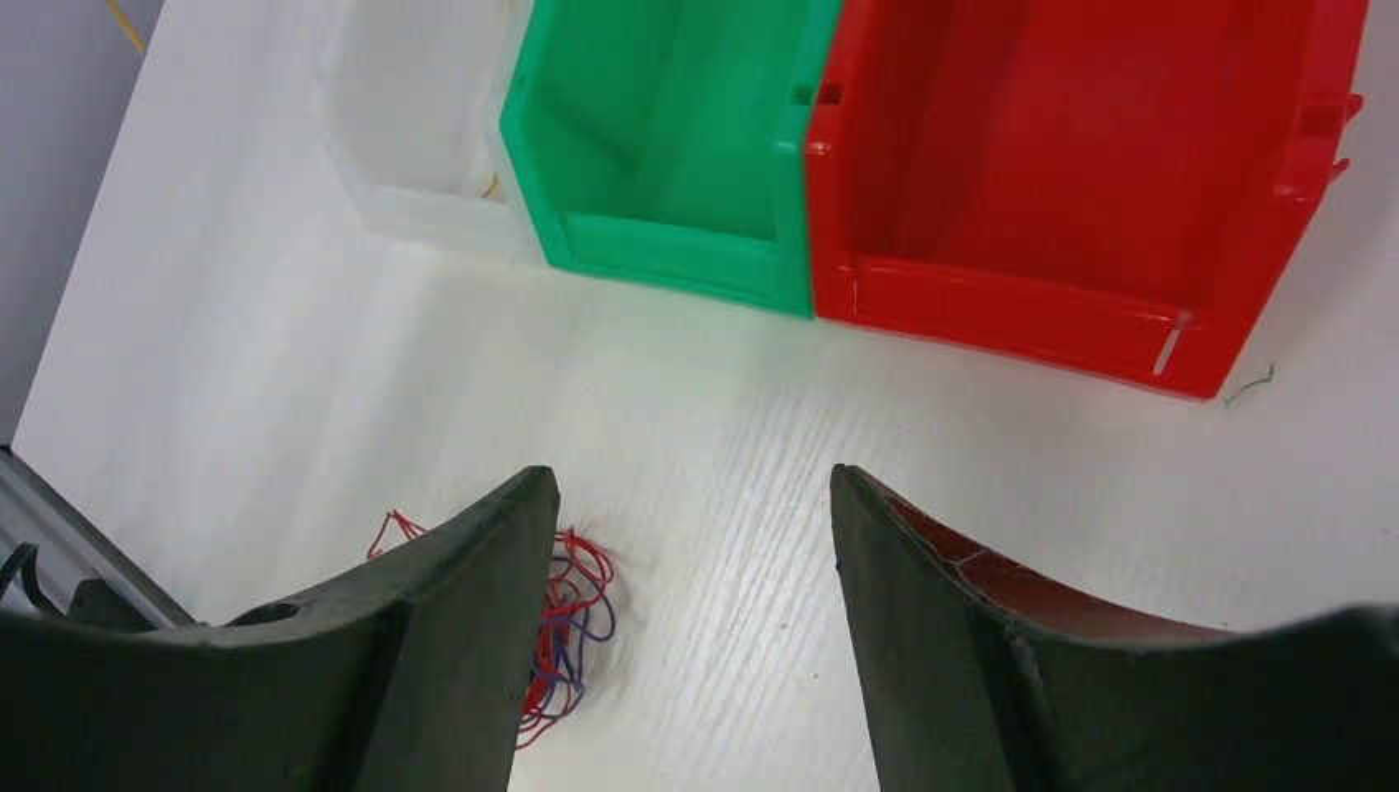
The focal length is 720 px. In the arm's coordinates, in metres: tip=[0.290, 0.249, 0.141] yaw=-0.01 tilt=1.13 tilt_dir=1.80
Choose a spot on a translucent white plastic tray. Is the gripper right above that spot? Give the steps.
Translucent white plastic tray: at (419, 56)
Going straight down, the gripper lands at: (846, 501)
Error right in the picture ≈ -0.195 m
Error up in the picture ≈ 0.220 m
Picture right, in the arm's axes = (cos(yaw), sin(yaw)) = (cos(-0.01), sin(-0.01)) = (1.000, -0.010)
Picture up, in the arm's axes = (-sin(yaw), cos(yaw)) = (0.010, 1.000)
Move = error right × picture right + error up × picture up = -0.195 × (1.000, -0.010) + 0.220 × (0.010, 1.000) = (-0.193, 0.222) m
New position = tip + move = (0.290, 0.249) + (-0.193, 0.222) = (0.097, 0.471) m
Distance to move = √((-0.193)² + 0.222²) = 0.294 m
Lined up (within 0.02 m)? 0.294 ≥ 0.02, so no
